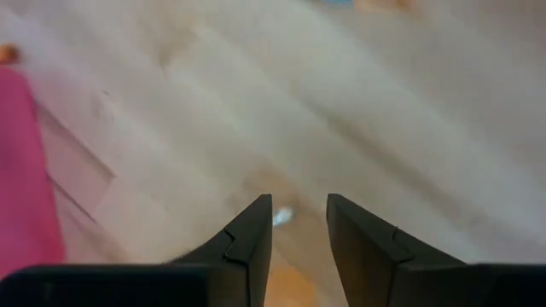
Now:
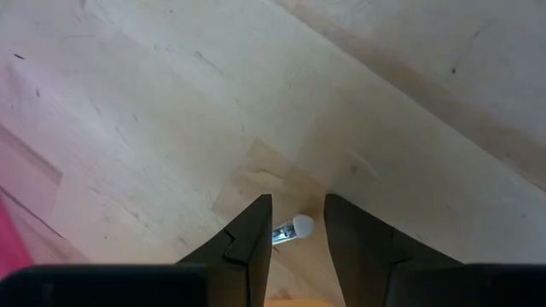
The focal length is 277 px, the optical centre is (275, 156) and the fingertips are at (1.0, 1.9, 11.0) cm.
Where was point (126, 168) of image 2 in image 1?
[167, 174]
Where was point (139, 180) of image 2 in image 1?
[175, 183]
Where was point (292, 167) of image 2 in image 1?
[286, 179]
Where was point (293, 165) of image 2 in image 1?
[287, 178]
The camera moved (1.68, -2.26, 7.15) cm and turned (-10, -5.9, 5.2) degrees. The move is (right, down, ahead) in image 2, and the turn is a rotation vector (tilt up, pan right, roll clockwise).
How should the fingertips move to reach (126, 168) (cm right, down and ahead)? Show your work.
In image 1: (167, 174)
Lens distortion: small
With the camera's turn undone = (167, 174) rotated by (10, 5.9, -5.2) degrees = (198, 134)
Disparity in x = 198 - 126 = 72 px
Pixels from centre = 198 - 275 = -77 px
Depth = (focal length · move right - pixels from centre · move ahead) / disparity = (277 · 1.68 - (-77) · 7.15) / 72 = (465.36 - (-550.55)) / 72 = 1015.91 / 72 = 14.1 cm
Right of the camera = (x - centre x) · depth / focal length = (126 - 275) · 14.1 / 277 = -7.6 cm
Down from the camera = (y - centre y) · depth / focal length = (168 - 156) · 14.1 / 277 = 0.6 cm
From the fingertips = (right, down, depth) - fingertips = (-7.6, 0.6, 14.1) - (1.0, 1.9, 11.0) = (-8.6, -1.3, 3.1) cm
Is that point where the fingertips would close? no
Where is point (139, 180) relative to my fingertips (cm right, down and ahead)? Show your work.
In image 1: (175, 183)
Lens distortion: small
With the camera's turn undone = (175, 183) rotated by (10, 5.9, -5.2) degrees = (207, 142)
Disparity in x = 207 - 139 = 68 px
Pixels from centre = 207 - 275 = -68 px
Depth = (focal length · move right - pixels from centre · move ahead) / disparity = (277 · 1.68 - (-68) · 7.15) / 68 = (465.36 - (-486.2)) / 68 = 951.56 / 68 = 14.0 cm
Right of the camera = (x - centre x) · depth / focal length = (139 - 275) · 14.0 / 277 = -6.9 cm
Down from the camera = (y - centre y) · depth / focal length = (180 - 156) · 14.0 / 277 = 1.2 cm
From the fingertips = (right, down, depth) - fingertips = (-6.9, 1.2, 14.0) - (1.0, 1.9, 11.0) = (-7.9, -0.7, 3.0) cm
Is that point where the fingertips would close? no
